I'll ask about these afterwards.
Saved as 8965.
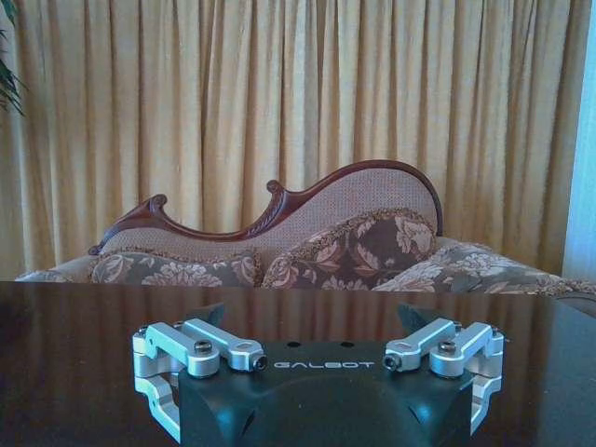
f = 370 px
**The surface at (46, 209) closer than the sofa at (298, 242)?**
No.

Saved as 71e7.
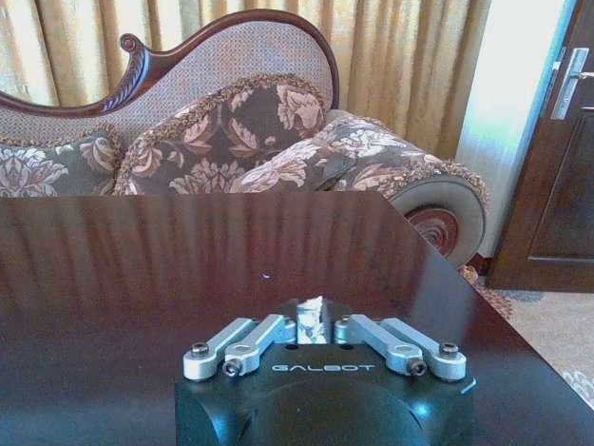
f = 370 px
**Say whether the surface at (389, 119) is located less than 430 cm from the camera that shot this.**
Yes.

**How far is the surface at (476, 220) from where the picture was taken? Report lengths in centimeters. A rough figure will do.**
About 90 cm.

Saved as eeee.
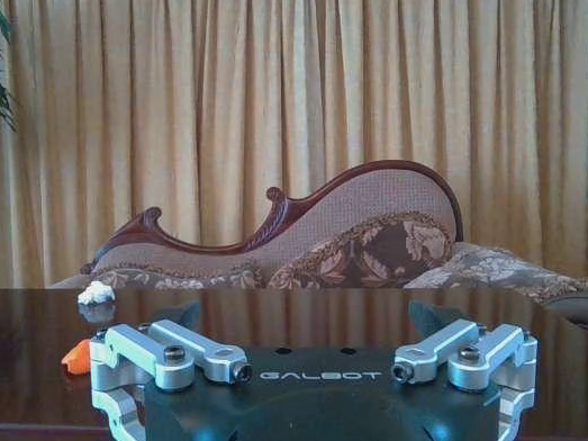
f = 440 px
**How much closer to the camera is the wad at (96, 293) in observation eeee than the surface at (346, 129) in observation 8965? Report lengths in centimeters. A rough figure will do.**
153 cm.

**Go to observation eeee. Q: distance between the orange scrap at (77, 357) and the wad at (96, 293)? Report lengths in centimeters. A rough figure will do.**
About 26 cm.

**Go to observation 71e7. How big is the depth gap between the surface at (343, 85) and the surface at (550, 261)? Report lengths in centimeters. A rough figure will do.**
About 44 cm.

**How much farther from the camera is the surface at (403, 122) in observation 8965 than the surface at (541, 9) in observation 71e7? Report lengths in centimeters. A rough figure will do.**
85 cm.

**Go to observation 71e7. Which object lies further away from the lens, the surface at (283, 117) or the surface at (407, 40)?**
The surface at (407, 40).

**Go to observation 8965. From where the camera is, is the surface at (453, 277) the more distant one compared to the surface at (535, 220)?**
No.

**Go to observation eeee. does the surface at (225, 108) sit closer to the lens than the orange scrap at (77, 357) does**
No.

